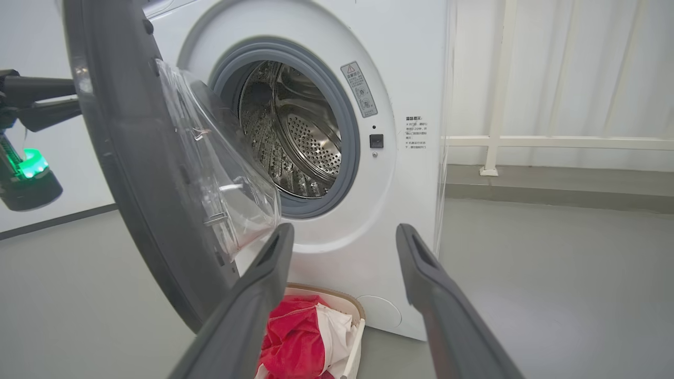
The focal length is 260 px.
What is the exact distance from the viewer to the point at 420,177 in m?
0.385

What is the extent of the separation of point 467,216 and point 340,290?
0.693 m

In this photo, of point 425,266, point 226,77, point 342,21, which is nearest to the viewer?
point 425,266

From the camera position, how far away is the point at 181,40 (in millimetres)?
438

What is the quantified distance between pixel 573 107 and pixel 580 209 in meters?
0.405

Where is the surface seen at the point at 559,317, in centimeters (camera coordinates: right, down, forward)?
(52.9, 24.9, 59.0)

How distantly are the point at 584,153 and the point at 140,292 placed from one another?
5.986 ft

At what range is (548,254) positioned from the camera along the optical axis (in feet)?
2.561

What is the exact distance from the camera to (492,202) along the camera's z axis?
1098mm

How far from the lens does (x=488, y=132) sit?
1.130m

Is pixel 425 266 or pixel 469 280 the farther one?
pixel 469 280

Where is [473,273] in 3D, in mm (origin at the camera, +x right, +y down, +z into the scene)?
(404, 180, 754)

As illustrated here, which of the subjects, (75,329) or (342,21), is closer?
(342,21)

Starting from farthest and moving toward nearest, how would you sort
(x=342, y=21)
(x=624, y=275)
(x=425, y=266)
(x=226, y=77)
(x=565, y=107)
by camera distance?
1. (x=565, y=107)
2. (x=624, y=275)
3. (x=226, y=77)
4. (x=342, y=21)
5. (x=425, y=266)

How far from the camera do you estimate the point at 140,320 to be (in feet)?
2.462

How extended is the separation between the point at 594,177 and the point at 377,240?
45.41 inches

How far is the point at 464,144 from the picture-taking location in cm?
116.0

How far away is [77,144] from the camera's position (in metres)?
1.372

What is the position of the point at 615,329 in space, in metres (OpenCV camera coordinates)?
(0.625, 0.261, 0.541)

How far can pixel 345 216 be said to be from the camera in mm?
498

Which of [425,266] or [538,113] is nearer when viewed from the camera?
[425,266]

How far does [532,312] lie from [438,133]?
21.84 inches

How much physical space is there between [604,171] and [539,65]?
53.9 centimetres
